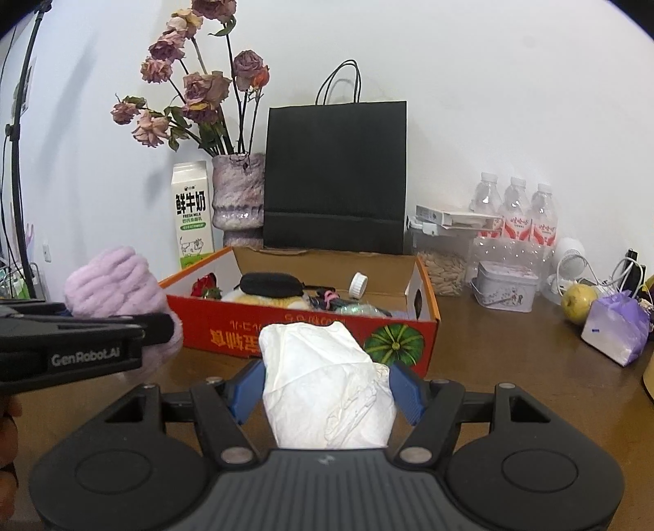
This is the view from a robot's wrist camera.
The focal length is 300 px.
Compute the norm of the vector from the green apple near (578, 302) to the small tin near (505, 286). approx. 13.7 cm
Give me the depth of the spot at (276, 406). approx. 12.4 cm
From where this photo was taken, how far away is the green apple near (578, 302)? approx. 36.9 cm
the black pouch near (271, 284) further from lens than the small tin near (505, 286)
Reply YES or NO. NO
Could you work out the distance between the black pouch near (271, 284) and the white cap near (359, 284)? approx. 16.7 cm
How far is it from the spot at (540, 324) over to the spot at (154, 323)? approx. 50.6 cm
How far off is the white cap near (359, 284) from whoever took this picture? approx. 46.3 cm
